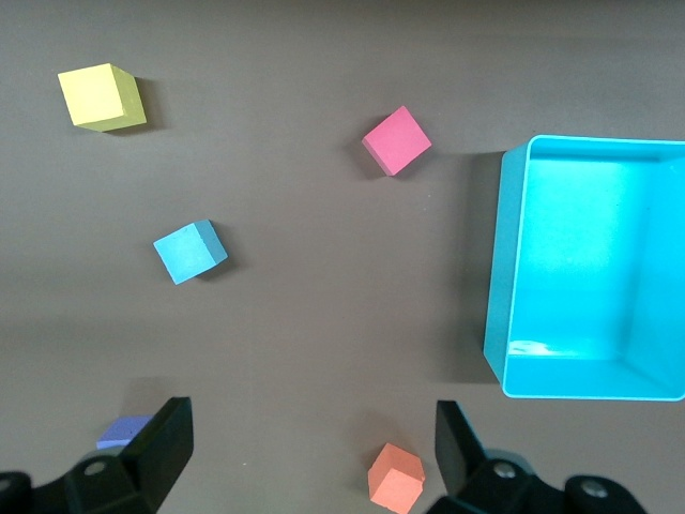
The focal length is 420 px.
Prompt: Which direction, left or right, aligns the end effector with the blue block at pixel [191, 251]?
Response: Left.

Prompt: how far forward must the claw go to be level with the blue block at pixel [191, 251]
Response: About 36.5 centimetres.

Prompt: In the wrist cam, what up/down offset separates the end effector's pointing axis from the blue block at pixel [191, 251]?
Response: 2.7 centimetres up.

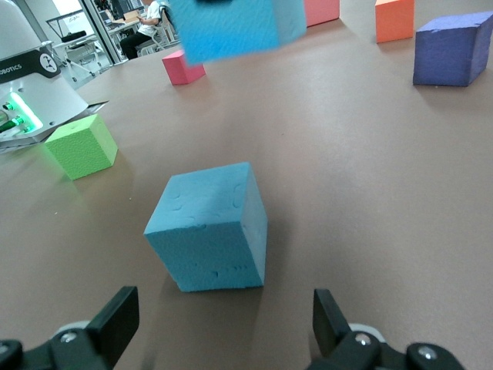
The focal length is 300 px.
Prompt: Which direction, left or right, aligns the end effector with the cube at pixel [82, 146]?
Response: Left.

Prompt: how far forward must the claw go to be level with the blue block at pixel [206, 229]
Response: About 0.8 centimetres.

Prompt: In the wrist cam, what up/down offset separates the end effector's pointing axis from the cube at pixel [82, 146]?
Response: 8.6 centimetres up.

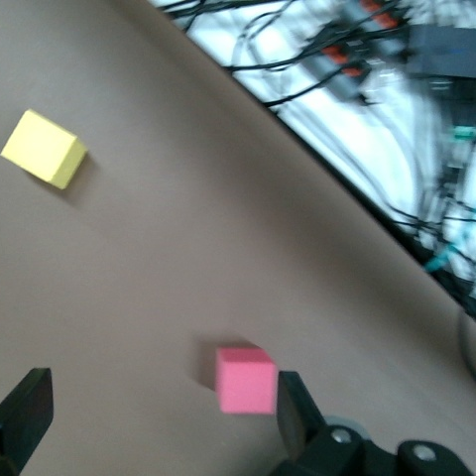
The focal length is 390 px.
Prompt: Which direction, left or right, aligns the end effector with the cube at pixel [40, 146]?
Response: Left.

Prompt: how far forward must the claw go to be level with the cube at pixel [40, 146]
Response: About 29.0 centimetres.

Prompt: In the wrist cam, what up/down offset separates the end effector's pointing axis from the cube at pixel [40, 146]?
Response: 13.3 centimetres up.

